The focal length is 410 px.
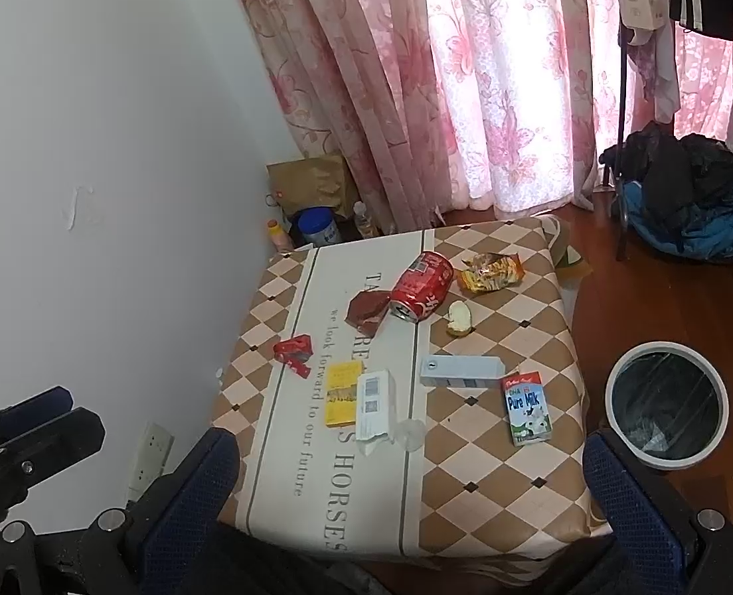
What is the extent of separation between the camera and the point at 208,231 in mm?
1162

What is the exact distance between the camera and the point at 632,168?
104.9cm

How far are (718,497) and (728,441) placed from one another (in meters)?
0.15

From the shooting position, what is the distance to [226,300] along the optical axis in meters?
1.22

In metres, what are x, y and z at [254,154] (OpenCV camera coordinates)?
(-0.415, -0.520, 1.398)

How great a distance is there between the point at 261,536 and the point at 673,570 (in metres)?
0.56

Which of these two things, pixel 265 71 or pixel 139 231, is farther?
pixel 265 71

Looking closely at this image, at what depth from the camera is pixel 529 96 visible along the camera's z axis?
102.5cm

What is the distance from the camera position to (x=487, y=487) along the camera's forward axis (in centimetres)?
43.7

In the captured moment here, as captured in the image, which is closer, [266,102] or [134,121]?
[134,121]

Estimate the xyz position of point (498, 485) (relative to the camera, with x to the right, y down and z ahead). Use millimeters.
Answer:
(153, 224, 435)

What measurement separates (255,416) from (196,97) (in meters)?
1.00

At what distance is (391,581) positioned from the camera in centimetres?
73.4

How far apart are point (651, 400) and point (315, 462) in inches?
27.37

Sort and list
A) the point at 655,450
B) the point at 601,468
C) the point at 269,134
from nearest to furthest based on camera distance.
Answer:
the point at 601,468 → the point at 655,450 → the point at 269,134

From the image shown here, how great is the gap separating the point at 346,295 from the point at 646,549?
26.84 inches

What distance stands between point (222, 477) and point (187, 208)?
1.13m

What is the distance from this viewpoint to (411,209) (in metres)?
1.31

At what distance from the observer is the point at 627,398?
2.289 ft

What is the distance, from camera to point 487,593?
653mm

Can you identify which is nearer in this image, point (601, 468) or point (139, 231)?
point (601, 468)

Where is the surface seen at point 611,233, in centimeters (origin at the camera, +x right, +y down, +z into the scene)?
(80.5, -22.3, 117.6)

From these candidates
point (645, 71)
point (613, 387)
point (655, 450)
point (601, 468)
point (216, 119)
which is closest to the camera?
point (601, 468)
